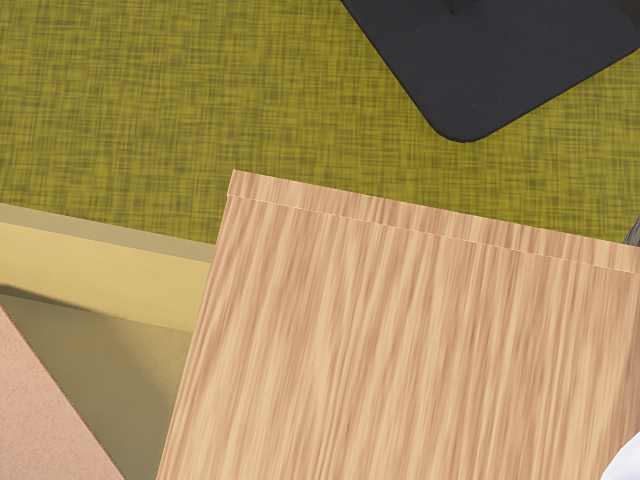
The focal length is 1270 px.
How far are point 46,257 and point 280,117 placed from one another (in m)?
0.309

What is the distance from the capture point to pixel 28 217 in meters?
0.511

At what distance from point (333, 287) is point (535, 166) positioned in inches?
15.00

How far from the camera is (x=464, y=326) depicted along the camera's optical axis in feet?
1.495

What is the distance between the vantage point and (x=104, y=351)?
60.2 centimetres

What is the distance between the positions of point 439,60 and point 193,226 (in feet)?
0.635

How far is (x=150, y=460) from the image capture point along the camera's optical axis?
583 millimetres

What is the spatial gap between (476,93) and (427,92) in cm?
3.2

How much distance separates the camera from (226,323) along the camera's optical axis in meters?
0.456

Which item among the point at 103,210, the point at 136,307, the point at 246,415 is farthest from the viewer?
the point at 103,210

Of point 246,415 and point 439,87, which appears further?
point 439,87

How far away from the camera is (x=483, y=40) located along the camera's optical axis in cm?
83.4

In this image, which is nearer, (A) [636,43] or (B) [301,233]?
(B) [301,233]

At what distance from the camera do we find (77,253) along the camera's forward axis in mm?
528

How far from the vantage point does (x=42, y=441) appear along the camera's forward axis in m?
0.562

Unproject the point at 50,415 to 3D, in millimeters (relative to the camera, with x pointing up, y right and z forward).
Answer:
(-78, -120, 566)

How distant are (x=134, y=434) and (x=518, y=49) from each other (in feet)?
1.279

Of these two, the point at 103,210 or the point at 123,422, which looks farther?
the point at 103,210

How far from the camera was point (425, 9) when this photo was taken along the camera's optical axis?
33.15 inches

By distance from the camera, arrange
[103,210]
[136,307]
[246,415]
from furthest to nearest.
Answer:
[103,210]
[136,307]
[246,415]

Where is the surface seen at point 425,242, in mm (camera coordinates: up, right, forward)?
(-1, 39, 467)

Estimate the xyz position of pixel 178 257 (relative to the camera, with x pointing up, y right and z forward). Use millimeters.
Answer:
(-7, -56, 506)

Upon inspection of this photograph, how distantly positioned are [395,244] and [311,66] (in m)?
0.390
